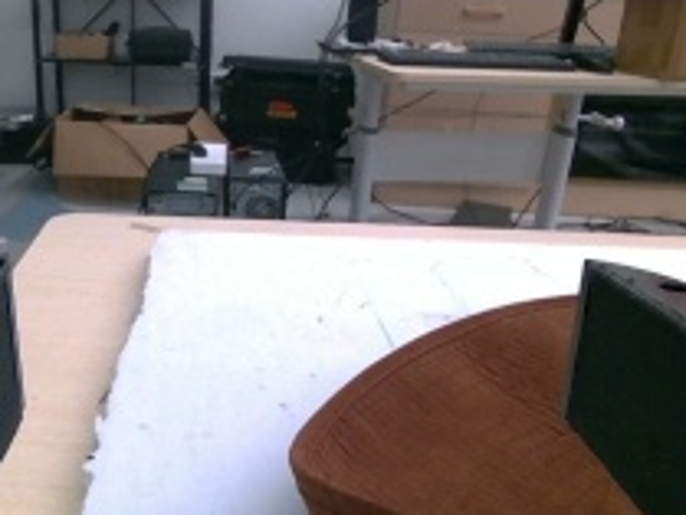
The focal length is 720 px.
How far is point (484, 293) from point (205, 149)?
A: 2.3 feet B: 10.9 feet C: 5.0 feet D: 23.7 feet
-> C
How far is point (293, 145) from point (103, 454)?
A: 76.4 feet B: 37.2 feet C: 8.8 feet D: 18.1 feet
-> C
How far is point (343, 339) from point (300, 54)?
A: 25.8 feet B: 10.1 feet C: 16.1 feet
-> B
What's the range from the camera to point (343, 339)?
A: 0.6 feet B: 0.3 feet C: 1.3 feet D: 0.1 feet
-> C
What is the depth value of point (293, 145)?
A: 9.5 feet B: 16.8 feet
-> A
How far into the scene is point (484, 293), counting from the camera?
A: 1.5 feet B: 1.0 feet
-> A
